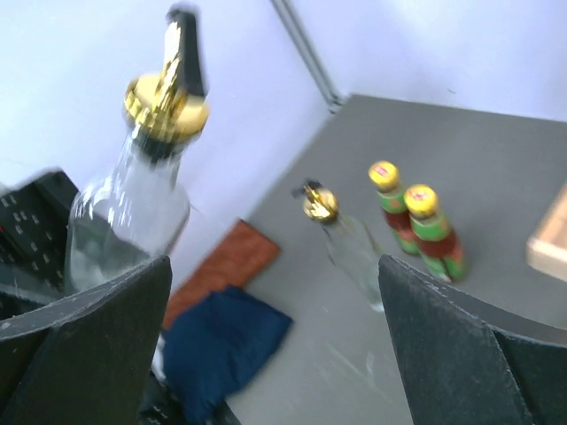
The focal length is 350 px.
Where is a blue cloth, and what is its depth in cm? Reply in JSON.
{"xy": [219, 343], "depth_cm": 59.7}
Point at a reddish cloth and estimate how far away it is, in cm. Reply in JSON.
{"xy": [244, 251], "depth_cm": 74.2}
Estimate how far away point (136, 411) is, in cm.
11.4
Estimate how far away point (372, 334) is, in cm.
52.6
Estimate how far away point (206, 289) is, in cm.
74.2
